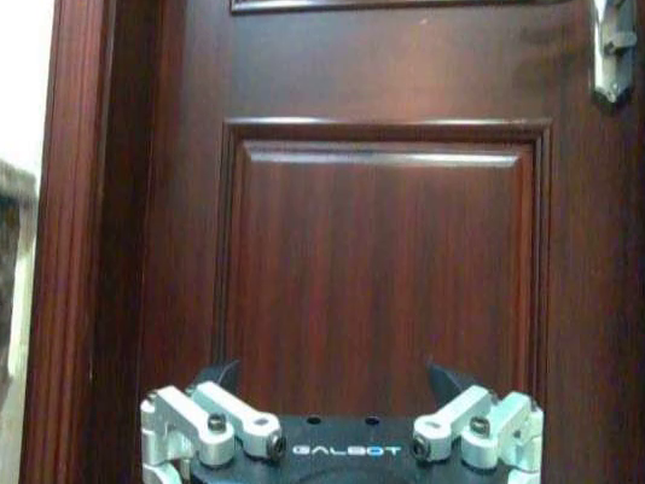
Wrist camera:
> I need the actual distance from the surface at (321,285) to the surface at (214,266), not the on-screen one. Report lengths in cm. Number only.
16.1
> How far apart are the surface at (40,455) and the surface at (581,6) in real space, point to point in cm? Number only.
81.1
> depth of the surface at (214,266)
Report lengths in cm. Number only.
57.8
> Distance of the surface at (304,57) relative to the surface at (547,295) in cm? Number only.
40.6
> What's the camera's distance to the surface at (547,295) in cm? Number only.
50.5
> Find the distance between the surface at (304,57) and the camera. Report lengths in cm. Number only.
57.4
